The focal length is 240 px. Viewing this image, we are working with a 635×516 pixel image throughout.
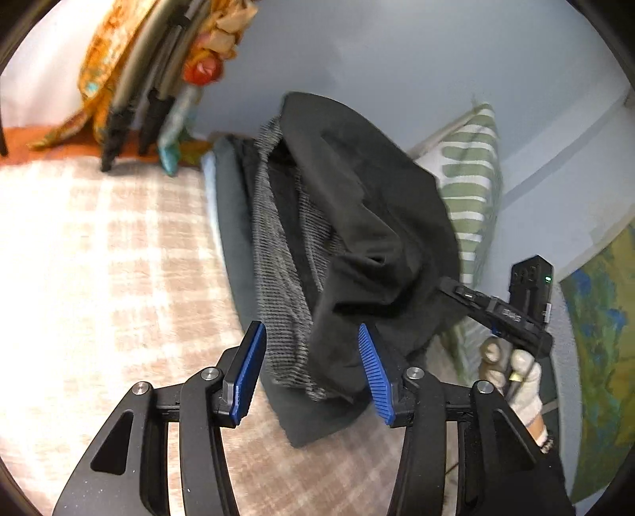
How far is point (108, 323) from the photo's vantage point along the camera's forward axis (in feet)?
0.41

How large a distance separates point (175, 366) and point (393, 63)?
45.7 cm

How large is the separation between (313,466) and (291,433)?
54mm

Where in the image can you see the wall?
(377, 52)

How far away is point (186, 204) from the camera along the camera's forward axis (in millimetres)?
219

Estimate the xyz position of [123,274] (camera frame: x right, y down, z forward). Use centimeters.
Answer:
(-14.9, 1.0, 14.9)

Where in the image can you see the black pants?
[369,222]

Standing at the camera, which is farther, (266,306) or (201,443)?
(266,306)

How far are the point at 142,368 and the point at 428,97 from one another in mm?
566

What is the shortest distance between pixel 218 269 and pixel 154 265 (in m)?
0.06

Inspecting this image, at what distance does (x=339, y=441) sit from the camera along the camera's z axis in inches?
7.95

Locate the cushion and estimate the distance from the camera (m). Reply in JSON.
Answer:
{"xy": [472, 191], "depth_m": 0.450}

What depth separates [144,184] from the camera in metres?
0.19

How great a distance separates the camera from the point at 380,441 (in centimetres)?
23.5

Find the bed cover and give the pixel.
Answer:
[99, 258]

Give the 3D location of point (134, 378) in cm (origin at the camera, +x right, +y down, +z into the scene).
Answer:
(-12.5, 8.1, 12.2)

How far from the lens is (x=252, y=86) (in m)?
0.24

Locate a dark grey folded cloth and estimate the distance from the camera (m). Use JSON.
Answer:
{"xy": [234, 238], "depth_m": 0.202}

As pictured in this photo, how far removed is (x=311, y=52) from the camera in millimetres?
221

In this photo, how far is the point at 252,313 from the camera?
0.604 feet

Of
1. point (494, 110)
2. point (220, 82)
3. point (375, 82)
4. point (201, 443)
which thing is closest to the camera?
point (201, 443)

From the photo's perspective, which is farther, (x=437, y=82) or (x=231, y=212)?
(x=437, y=82)
